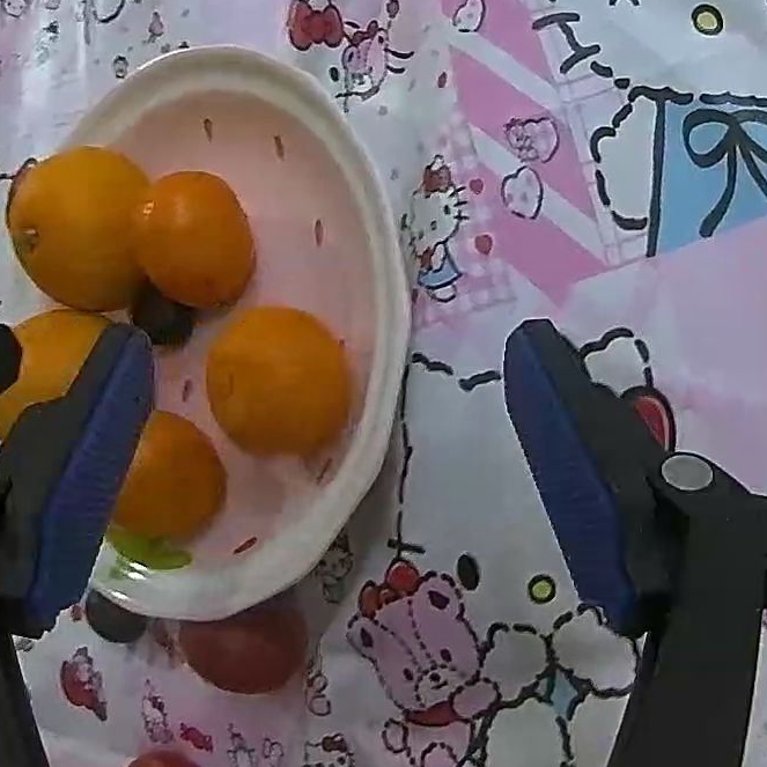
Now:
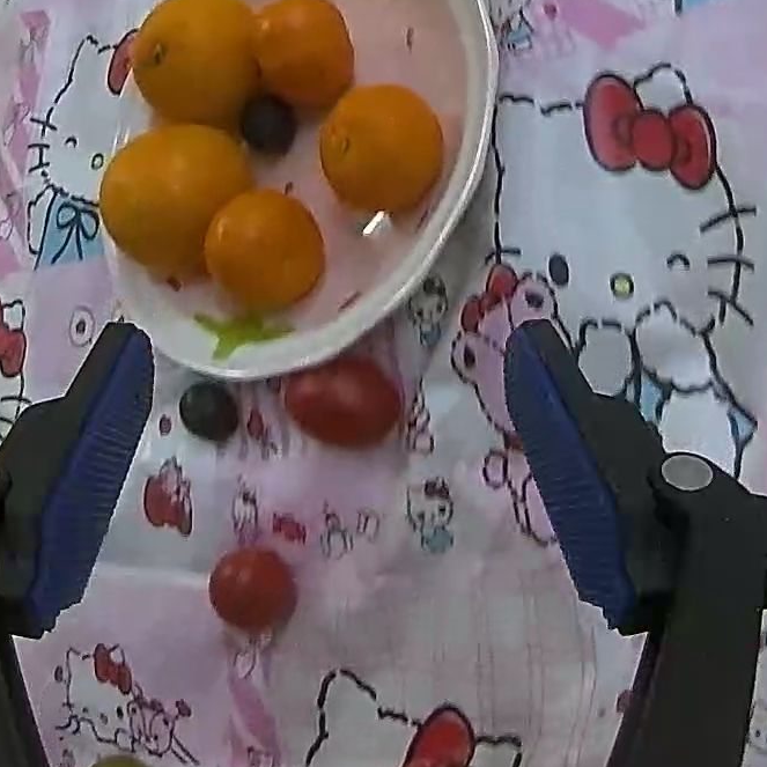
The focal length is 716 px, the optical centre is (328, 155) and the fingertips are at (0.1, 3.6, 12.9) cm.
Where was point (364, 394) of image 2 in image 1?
[260, 644]
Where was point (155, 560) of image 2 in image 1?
[74, 734]
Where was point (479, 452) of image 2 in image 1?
[379, 719]
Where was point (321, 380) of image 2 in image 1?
[210, 631]
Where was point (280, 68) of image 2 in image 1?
[162, 274]
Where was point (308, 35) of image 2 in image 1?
[192, 237]
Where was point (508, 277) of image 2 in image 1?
[410, 574]
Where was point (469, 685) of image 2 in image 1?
out of view
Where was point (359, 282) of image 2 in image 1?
[257, 525]
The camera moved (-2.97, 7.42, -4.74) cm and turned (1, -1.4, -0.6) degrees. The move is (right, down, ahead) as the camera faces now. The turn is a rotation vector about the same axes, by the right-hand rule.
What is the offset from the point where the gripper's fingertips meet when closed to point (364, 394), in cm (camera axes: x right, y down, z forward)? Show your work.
Same point in image 1: (260, 644)
Lens distortion: too large to triangulate
Depth ≈ 22.1 cm
Right of the camera ≈ 1.2 cm
Down from the camera ≈ 7.7 cm
From the fingertips = (right, down, depth) − fingertips = (1.2, 7.7, 22.1) − (0.1, 3.6, 12.9) = (1.1, 4.1, 9.2) cm
If I closed now, would that point be between the fingertips? no
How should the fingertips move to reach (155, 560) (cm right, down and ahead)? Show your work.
Same point in image 1: (74, 734)
Lens distortion: too large to triangulate
Depth ≈ 25.2 cm
Right of the camera ≈ -7.0 cm
Down from the camera ≈ 16.5 cm
From the fingertips = (right, down, depth) − fingertips = (-7.0, 16.5, 25.2) − (0.1, 3.6, 12.9) = (-7.1, 12.9, 12.3) cm
If I closed now, would that point be between the fingertips? no
